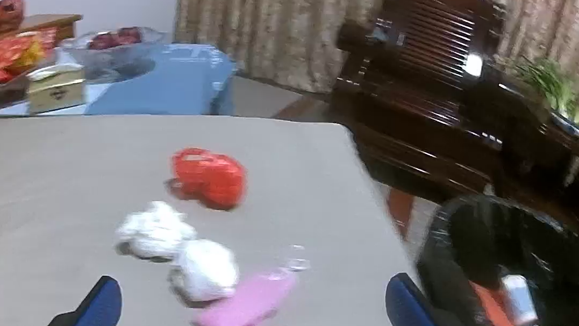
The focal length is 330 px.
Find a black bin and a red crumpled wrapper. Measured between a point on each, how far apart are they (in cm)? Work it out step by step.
Black bin: at (522, 300), depth: about 33.1 cm
Red crumpled wrapper: at (207, 179), depth: about 35.9 cm
Offset in the image plane: about 46.7 cm
Depth offset = 35.9 - 33.1 = 2.8 cm
Straight-line distance = sqrt(offset in the image plane^2 + depth offset^2) = sqrt(46.7^2 + 2.8^2) = 46.8 cm
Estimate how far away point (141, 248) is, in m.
0.292
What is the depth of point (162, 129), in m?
0.513
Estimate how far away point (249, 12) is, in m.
2.116
